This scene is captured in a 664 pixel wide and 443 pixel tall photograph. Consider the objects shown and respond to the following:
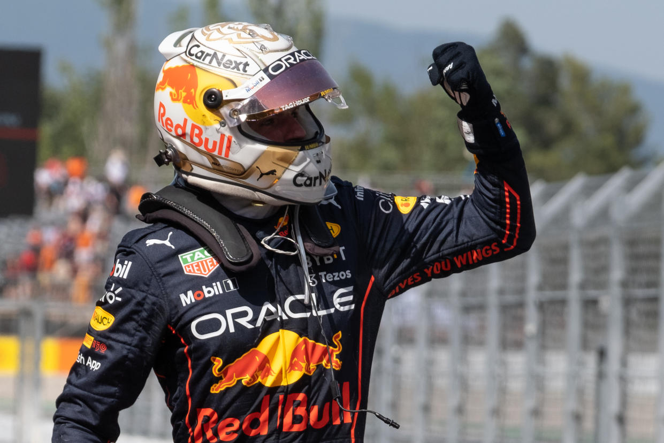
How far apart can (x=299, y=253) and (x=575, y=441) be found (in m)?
9.49

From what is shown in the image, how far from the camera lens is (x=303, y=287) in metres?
6.05

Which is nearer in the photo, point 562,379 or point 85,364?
point 85,364

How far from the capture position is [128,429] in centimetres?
2039

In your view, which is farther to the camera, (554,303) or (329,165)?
(554,303)

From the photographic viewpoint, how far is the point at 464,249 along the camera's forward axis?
6504mm

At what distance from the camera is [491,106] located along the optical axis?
20.0 feet

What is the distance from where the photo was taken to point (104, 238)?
30.2 meters

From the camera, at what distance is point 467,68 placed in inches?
232

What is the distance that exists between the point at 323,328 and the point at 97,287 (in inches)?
588

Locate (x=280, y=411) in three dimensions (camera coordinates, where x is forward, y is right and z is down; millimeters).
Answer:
(5871, -135, 492)

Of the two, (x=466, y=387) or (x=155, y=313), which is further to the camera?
(x=466, y=387)

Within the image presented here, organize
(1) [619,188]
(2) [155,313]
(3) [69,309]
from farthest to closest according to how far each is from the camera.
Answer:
(3) [69,309] → (1) [619,188] → (2) [155,313]

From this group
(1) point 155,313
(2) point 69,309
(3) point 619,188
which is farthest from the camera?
(2) point 69,309

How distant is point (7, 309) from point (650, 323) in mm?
7505

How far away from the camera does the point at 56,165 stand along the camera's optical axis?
4106 centimetres

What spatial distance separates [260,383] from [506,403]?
38.8ft

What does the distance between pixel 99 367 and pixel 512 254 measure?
1361mm

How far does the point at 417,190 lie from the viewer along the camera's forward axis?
83.8 ft

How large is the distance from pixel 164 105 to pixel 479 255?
1.00 meters

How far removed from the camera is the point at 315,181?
6.15m

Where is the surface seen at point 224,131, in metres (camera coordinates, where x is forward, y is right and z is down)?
(6.20, -0.29, -0.25)

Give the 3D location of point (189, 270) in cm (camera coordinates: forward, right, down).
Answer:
(592, -37, 13)
